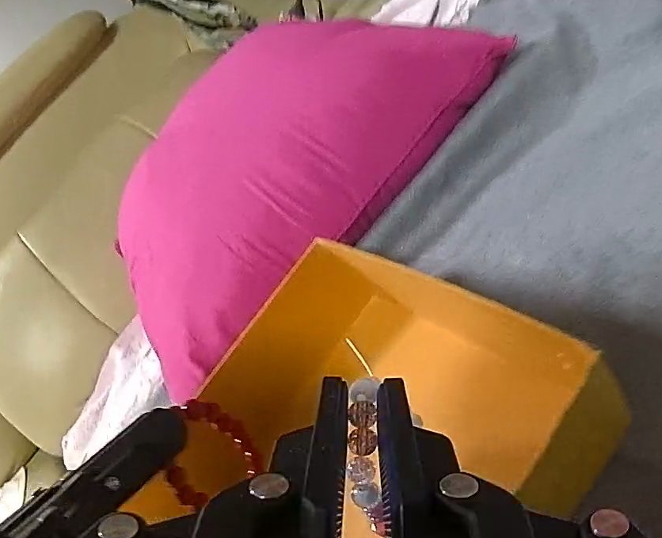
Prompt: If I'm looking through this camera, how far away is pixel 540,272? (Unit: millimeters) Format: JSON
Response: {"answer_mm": 262}

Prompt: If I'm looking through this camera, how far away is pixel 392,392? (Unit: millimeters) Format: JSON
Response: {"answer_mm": 115}

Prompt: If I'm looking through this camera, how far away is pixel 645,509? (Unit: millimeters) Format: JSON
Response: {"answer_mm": 145}

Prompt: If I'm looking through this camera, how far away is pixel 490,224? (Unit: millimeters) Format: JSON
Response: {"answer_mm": 316}

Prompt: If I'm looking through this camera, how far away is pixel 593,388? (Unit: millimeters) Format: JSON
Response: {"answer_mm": 137}

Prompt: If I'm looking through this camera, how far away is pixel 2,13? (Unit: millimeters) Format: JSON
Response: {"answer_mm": 2929}

